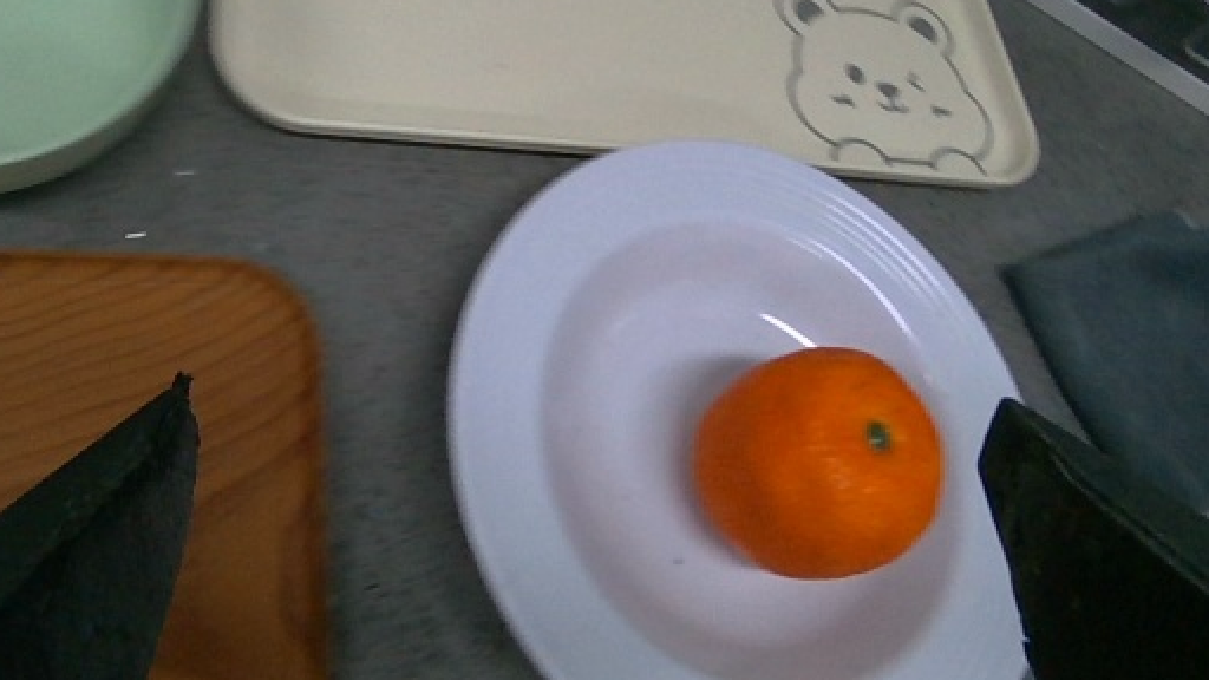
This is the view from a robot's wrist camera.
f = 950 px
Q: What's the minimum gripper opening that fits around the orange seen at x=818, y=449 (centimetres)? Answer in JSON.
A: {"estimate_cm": 7.2}
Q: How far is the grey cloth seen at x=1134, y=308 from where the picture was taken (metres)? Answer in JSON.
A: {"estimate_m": 0.419}
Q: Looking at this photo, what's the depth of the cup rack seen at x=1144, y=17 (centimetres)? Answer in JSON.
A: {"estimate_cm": 52.0}
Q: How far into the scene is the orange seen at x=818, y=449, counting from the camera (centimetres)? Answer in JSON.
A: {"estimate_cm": 26.5}
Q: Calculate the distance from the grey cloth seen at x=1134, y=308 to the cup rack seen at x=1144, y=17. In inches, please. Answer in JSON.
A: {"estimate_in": 7.9}
